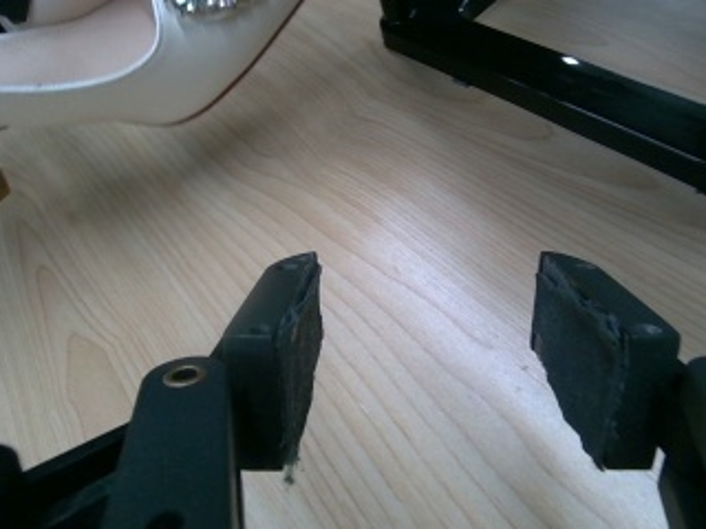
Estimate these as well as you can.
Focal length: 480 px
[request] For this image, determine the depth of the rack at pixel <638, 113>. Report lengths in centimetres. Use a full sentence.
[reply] The rack at pixel <638, 113> appears at a camera distance of 18.7 cm.
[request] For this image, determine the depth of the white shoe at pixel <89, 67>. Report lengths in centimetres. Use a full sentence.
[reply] The white shoe at pixel <89, 67> appears at a camera distance of 20.9 cm.
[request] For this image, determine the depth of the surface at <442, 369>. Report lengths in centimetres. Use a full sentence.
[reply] The surface at <442, 369> appears at a camera distance of 17.1 cm.
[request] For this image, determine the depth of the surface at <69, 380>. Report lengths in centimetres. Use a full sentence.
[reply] The surface at <69, 380> appears at a camera distance of 22.5 cm.
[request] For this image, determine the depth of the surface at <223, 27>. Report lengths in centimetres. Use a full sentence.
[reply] The surface at <223, 27> appears at a camera distance of 19.4 cm.
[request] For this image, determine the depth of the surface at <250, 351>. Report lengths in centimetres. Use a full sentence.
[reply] The surface at <250, 351> appears at a camera distance of 7.0 cm.
